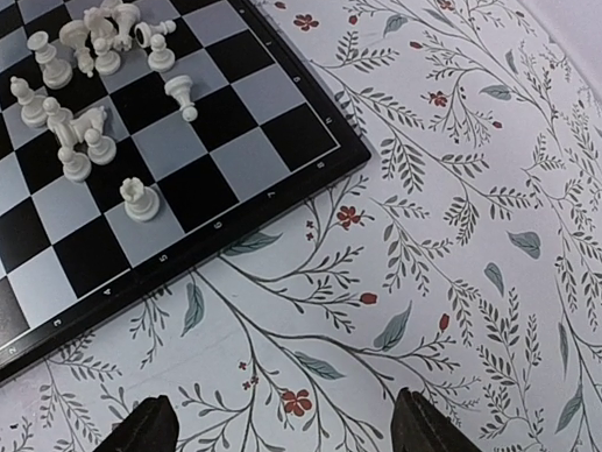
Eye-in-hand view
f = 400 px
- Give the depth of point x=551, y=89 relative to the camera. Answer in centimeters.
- Approximately 28.9 centimeters
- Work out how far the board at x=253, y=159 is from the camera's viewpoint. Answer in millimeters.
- Approximately 205 millimeters
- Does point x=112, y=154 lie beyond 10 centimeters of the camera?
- Yes
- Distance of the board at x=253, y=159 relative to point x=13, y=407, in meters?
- Approximately 0.196 meters
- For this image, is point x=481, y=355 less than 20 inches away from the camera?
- Yes
